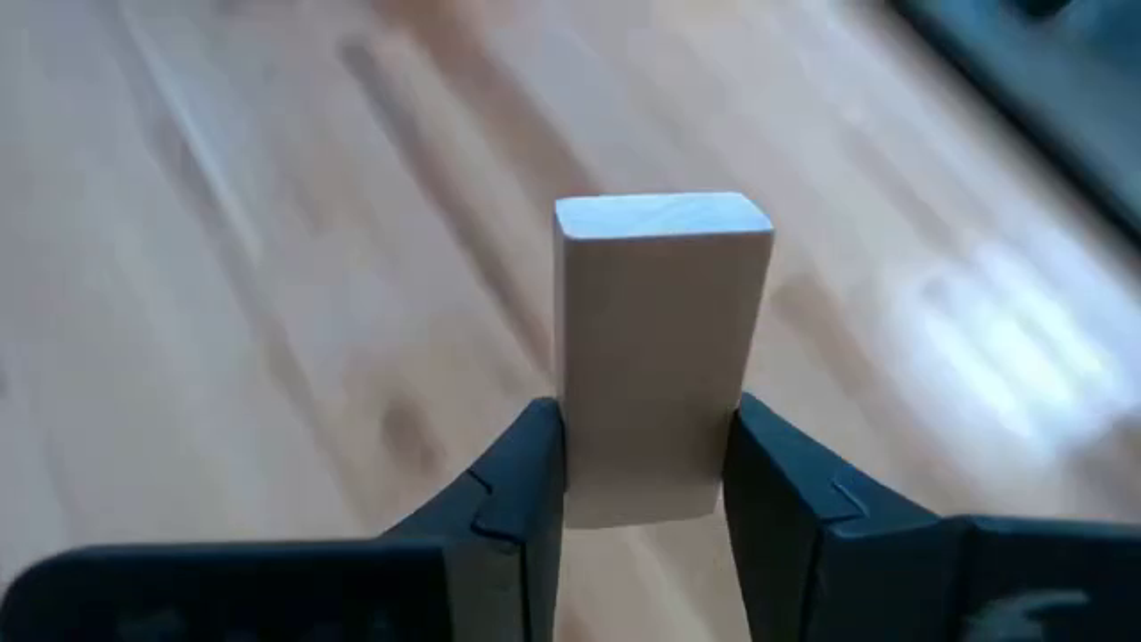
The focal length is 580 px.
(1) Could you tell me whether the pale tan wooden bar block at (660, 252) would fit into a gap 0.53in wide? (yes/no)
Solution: No
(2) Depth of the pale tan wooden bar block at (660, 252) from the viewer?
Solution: ~8.0cm
